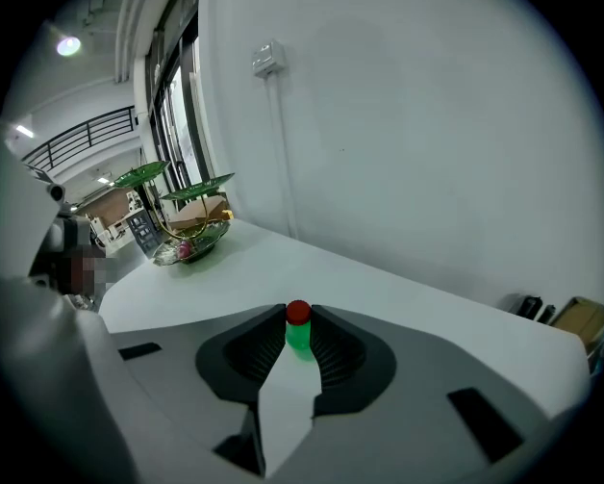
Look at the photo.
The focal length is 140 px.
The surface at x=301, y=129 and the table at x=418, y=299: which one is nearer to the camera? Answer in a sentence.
Between the table at x=418, y=299 and the surface at x=301, y=129, the nearer to the camera turns out to be the table at x=418, y=299.
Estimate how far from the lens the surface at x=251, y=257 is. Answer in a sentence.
The surface at x=251, y=257 has a depth from the camera of 347 mm.
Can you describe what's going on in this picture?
A wide-angle camera looks past a gripper with dark fingers toward a white table against a plain pale wall. A small green object with a red top sits at the gripper's fingertips, and a decorative stand with green leaf-shaped dishes stands farther along the table. Beyond it are tall dark-framed windows and an upper level with a black railing.
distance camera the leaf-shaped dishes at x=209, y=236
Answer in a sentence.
The camera sees the leaf-shaped dishes at x=209, y=236 at a depth of 417 mm.
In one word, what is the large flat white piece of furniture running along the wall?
Table
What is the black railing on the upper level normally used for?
Keeping people from falling
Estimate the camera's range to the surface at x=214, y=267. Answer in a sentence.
The distance between the lens and the surface at x=214, y=267 is 332 mm.
